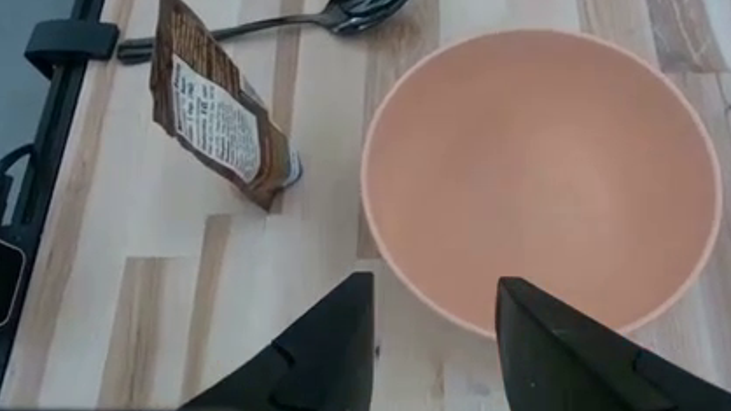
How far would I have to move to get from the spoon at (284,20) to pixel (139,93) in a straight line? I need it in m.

approximately 0.104 m

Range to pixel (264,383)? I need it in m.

approximately 0.064 m

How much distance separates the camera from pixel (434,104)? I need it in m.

approximately 0.279 m

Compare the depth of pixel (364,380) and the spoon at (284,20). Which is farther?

the spoon at (284,20)

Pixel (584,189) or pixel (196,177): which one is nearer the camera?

pixel (584,189)

